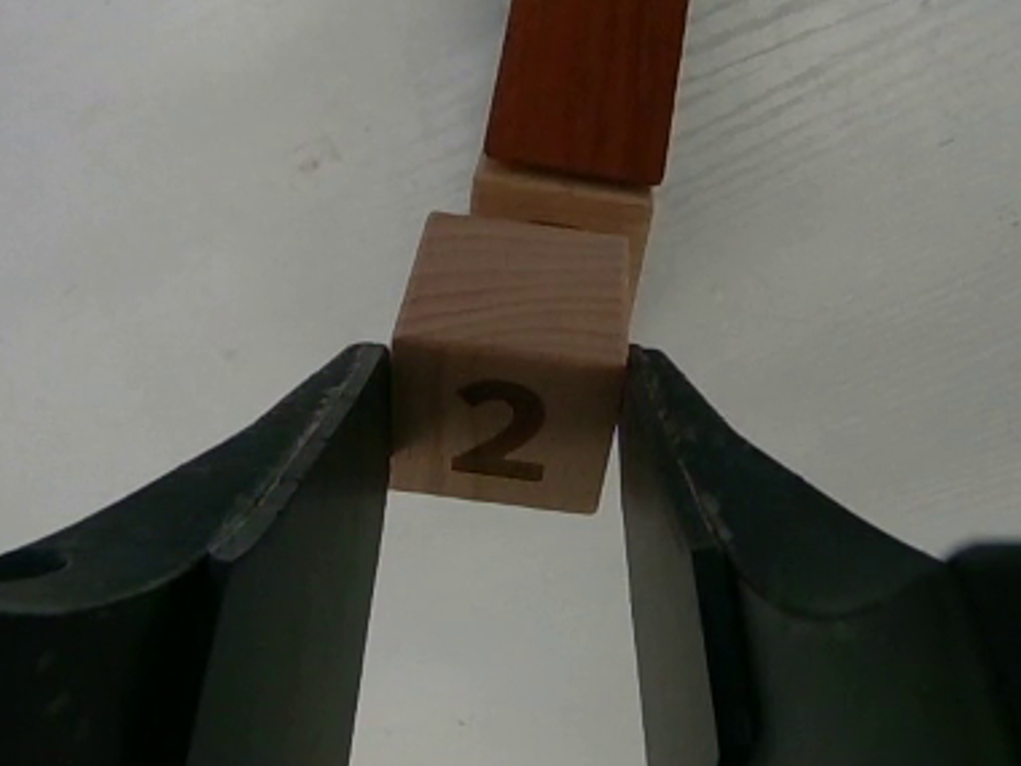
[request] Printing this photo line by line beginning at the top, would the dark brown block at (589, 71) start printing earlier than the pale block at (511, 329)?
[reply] yes
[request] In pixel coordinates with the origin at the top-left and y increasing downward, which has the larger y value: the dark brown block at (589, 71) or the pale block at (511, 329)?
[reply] the pale block
